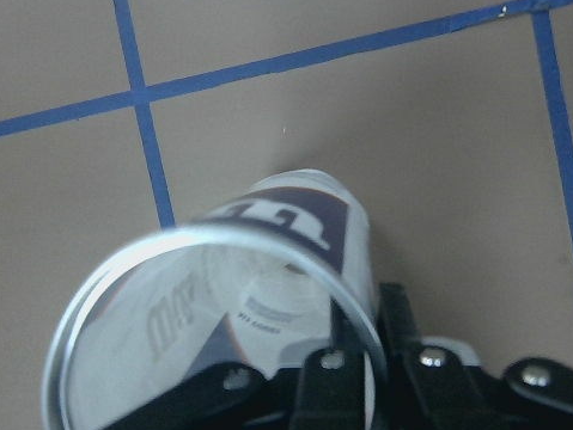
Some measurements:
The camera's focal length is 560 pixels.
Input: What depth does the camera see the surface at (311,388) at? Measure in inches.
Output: 4.2 inches.
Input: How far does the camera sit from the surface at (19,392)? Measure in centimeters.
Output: 39.1 centimeters.
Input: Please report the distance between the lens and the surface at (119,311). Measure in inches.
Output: 7.4 inches.
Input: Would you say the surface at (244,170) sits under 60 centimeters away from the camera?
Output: Yes.
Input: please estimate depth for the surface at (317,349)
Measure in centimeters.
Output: 12.3 centimeters.
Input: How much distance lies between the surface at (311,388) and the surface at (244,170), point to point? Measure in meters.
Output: 0.248 meters.
